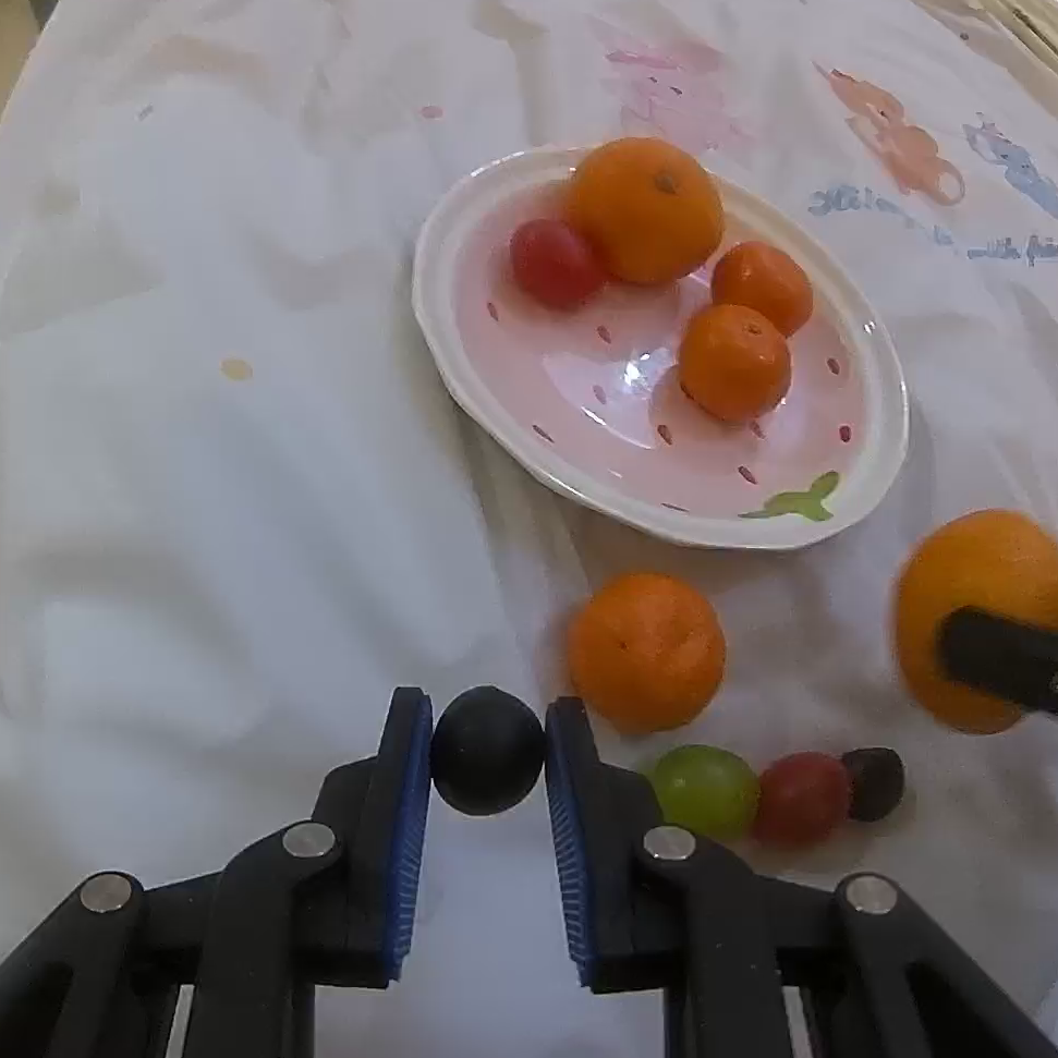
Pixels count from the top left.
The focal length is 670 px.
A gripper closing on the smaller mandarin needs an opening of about 4.4 cm.
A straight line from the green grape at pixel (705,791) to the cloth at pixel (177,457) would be 17.3 cm long.
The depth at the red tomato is 16.3 cm.
